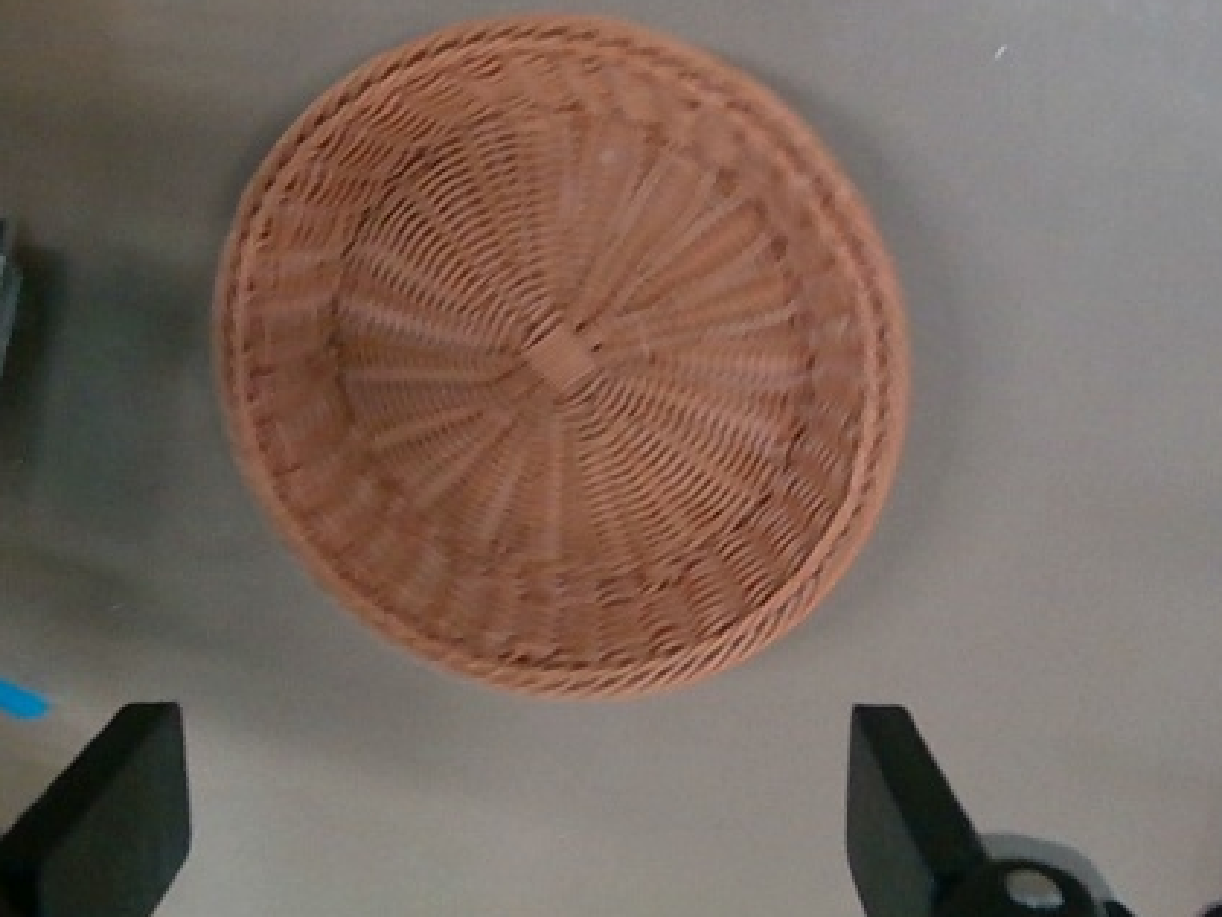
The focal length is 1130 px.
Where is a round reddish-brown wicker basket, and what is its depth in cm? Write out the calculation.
Position in the image: (560, 315)
Edge pixels: (219, 356), (906, 356)
Size in pixels = 906 - 219 = 687 px
Real size: about 28.9 cm
Depth = focal length * real size / size in pixels = 1130 * 28.9 / 687 = 47.5 cm
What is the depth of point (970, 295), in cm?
48.2
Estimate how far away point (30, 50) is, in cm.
52.6
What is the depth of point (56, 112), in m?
0.532
